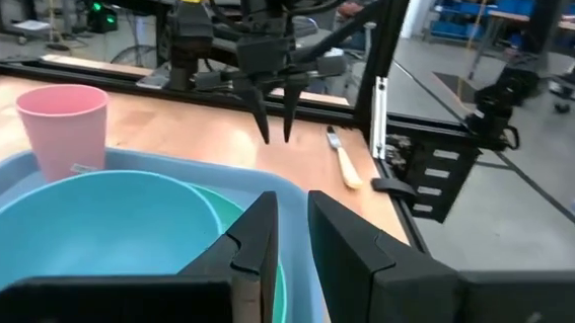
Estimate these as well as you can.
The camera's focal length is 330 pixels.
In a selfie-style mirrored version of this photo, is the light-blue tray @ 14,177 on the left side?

no

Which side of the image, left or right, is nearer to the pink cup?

left

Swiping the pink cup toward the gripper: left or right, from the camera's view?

right

